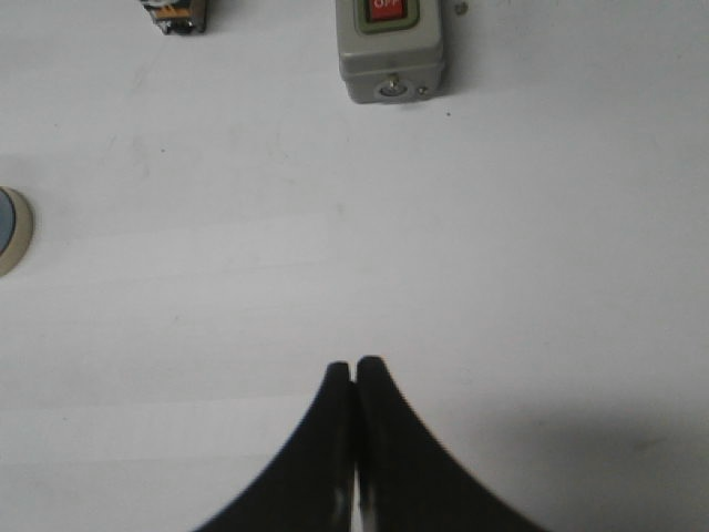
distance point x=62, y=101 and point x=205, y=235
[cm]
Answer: 14.5cm
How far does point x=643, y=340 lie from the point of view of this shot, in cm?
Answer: It's about 28.3cm away.
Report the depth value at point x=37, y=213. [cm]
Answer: Its depth is about 35.2cm.
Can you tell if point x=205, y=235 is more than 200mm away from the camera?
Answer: yes
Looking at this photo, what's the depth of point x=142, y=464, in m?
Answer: The depth is 0.303m.
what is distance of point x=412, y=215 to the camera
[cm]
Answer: It's 32.0cm away.
